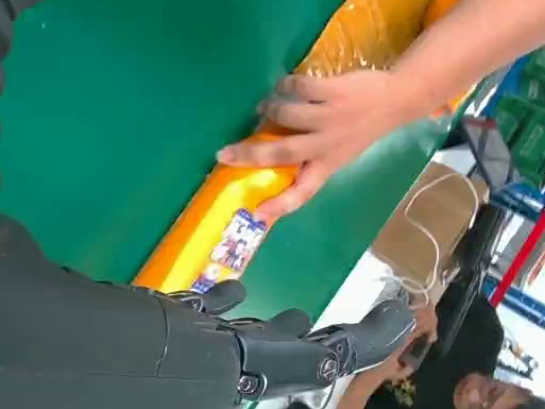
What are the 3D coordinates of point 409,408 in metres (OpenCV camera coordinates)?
(0.383, 0.569, 1.242)

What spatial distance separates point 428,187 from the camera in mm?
843

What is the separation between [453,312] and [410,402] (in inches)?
20.60

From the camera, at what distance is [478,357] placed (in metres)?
1.25

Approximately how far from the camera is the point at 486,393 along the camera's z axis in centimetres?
114.9

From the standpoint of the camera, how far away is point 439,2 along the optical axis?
55.0 centimetres

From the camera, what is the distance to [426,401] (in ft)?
4.06

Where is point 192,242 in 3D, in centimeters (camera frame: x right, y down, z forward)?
(-6.9, 3.4, 41.1)

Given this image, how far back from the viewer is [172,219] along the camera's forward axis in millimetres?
426

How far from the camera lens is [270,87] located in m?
0.43

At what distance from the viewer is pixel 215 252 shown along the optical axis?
1.403ft

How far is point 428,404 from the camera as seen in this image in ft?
4.05

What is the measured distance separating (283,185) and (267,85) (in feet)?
0.31

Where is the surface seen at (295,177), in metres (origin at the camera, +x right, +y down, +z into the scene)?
(0.023, -0.025, 0.430)
